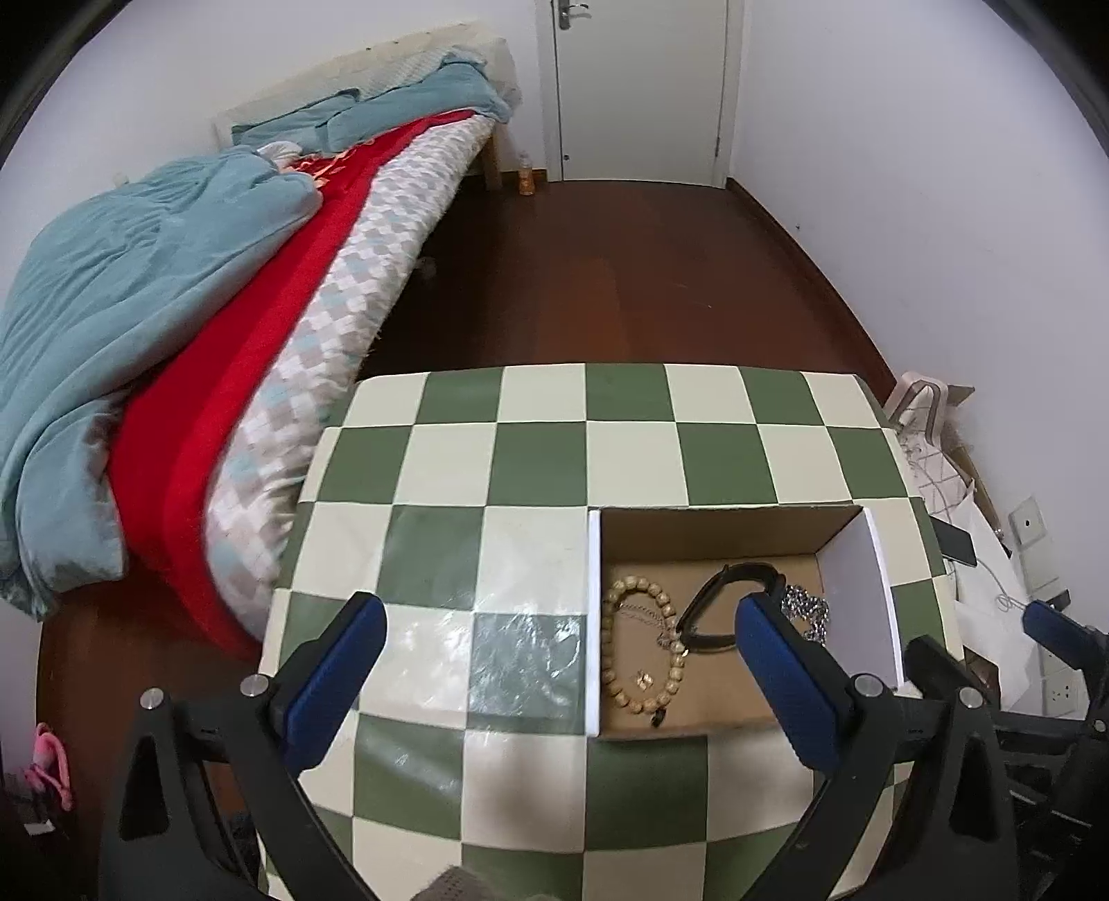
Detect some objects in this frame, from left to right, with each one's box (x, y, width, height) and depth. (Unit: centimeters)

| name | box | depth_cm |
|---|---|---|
| orange bottle | [518, 152, 17, 44] | 162.0 |
| open cardboard box | [586, 505, 318, 234] | 24.8 |
| beige bead bracelet | [600, 576, 88, 139] | 25.1 |
| silver chain | [616, 601, 54, 47] | 26.0 |
| black leather bracelet | [675, 563, 111, 90] | 23.5 |
| silver chain | [781, 584, 48, 61] | 25.0 |

